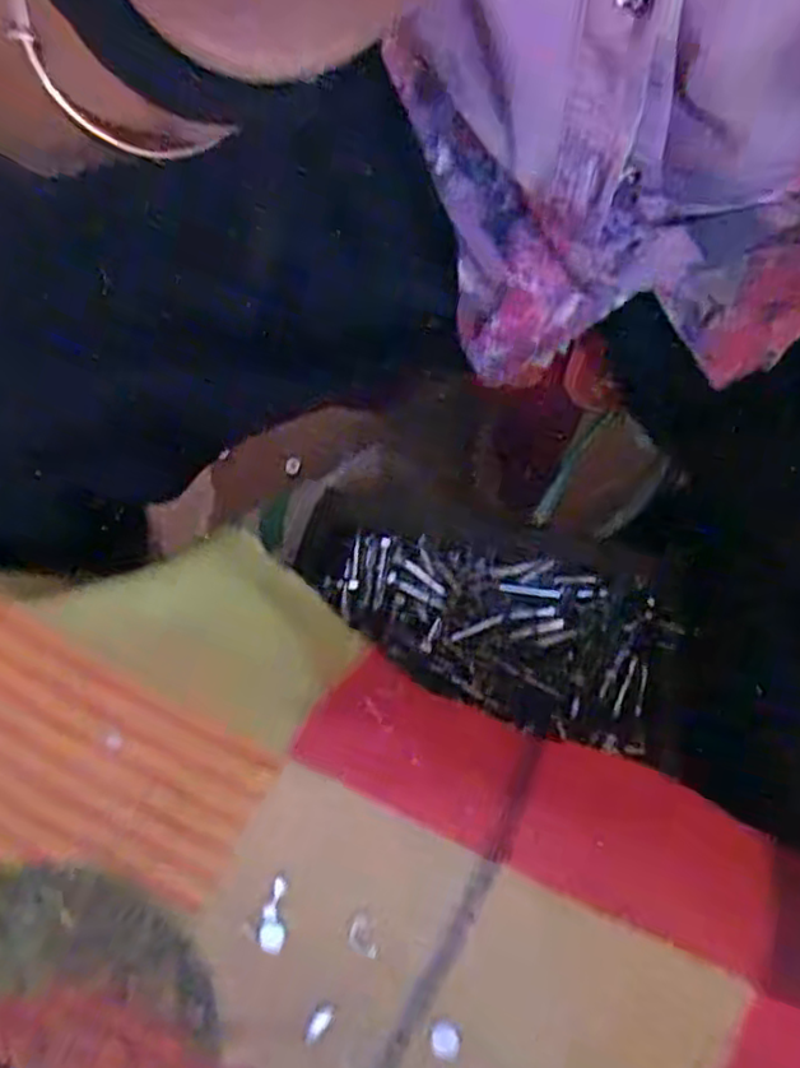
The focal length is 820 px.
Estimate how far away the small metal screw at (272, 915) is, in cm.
27.5
